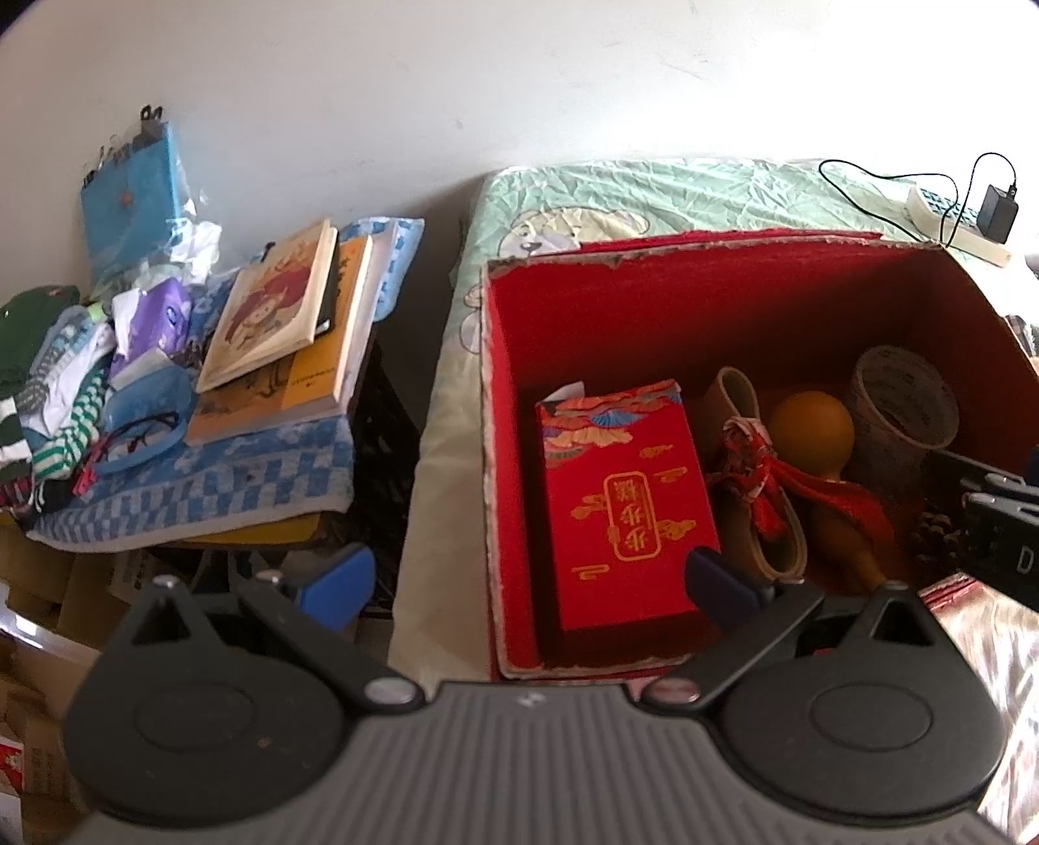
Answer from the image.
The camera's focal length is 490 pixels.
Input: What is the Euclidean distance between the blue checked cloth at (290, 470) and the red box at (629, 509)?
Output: roughly 10.7 in
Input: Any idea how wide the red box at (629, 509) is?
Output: roughly 3.1 in
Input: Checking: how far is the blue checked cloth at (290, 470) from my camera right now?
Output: roughly 13.9 in
